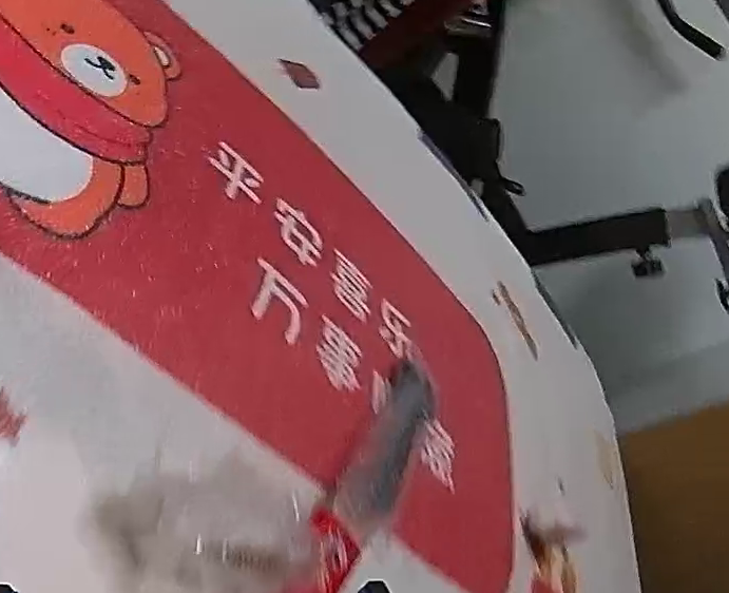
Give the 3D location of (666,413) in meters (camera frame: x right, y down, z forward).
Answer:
(0.630, 0.199, 1.219)

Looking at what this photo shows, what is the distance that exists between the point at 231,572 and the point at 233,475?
0.095 ft

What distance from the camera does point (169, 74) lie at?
0.25 metres

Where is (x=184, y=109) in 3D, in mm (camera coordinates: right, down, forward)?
(-67, -77, 246)

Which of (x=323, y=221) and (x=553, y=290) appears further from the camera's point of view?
(x=553, y=290)

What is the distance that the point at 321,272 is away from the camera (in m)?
0.27

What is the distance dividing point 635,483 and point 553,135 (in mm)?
789

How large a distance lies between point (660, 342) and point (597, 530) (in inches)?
33.60

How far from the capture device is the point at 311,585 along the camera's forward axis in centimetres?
17.8

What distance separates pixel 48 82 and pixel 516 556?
1.024ft

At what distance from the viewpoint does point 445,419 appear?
313 millimetres

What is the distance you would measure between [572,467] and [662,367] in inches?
34.47

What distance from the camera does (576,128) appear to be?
1.27 meters

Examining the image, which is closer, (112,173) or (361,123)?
(112,173)

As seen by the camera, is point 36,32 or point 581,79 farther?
point 581,79

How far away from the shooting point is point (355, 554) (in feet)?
0.65

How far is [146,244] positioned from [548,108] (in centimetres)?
125.0

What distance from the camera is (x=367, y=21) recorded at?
678 mm

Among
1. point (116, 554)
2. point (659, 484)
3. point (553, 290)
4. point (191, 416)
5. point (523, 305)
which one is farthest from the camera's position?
point (553, 290)

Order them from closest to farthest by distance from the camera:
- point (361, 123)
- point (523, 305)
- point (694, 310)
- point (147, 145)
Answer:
point (147, 145), point (361, 123), point (523, 305), point (694, 310)

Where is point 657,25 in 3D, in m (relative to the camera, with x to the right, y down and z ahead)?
(0.636, -0.573, 1.172)

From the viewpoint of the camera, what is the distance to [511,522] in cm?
33.5

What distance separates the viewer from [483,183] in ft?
3.02
